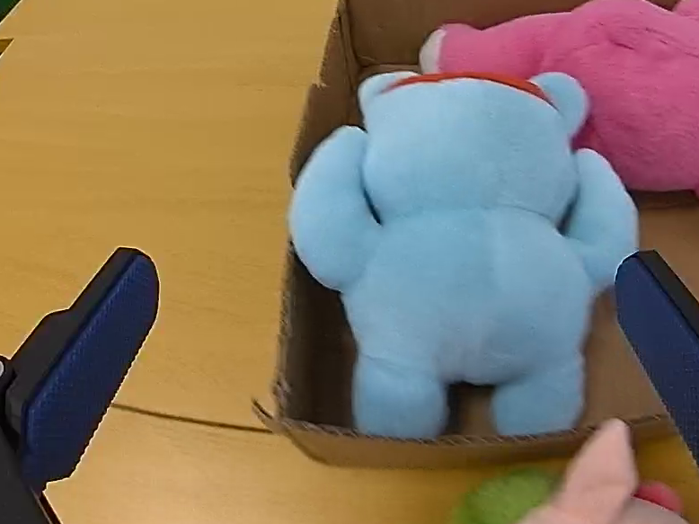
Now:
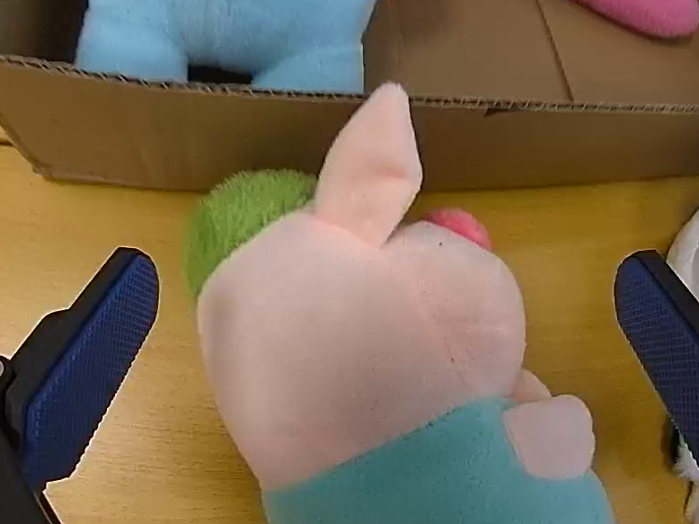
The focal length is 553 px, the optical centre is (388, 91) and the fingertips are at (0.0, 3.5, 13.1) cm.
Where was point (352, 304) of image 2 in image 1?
out of view
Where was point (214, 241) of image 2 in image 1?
out of view
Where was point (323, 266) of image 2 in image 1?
out of view
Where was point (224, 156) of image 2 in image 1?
[481, 458]
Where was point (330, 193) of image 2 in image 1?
[569, 496]
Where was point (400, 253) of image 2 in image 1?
out of view
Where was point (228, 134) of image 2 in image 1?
[489, 454]
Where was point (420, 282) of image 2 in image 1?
out of view
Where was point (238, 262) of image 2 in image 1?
out of view
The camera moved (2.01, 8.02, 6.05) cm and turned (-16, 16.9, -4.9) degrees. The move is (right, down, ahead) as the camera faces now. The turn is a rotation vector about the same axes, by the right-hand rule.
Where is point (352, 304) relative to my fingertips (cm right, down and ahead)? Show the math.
In image 1: out of view, so can't triangulate
Depth ≈ 13.2 cm
Right of the camera ≈ -0.9 cm
Down from the camera ≈ 5.4 cm
Offset = (right, down, depth) - fingertips = (-0.9, 5.4, 13.2) - (0.0, 3.5, 13.1) = (-0.9, 1.9, 0.1) cm
Would closing now pinch that exact spot? no
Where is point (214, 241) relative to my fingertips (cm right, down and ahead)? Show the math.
In image 1: out of view, so can't triangulate
Depth ≈ 15.4 cm
Right of the camera ≈ -5.2 cm
Down from the camera ≈ 4.4 cm
Offset = (right, down, depth) - fingertips = (-5.2, 4.4, 15.4) - (0.0, 3.5, 13.1) = (-5.2, 0.9, 2.3) cm
Would closing now pinch that exact spot? no
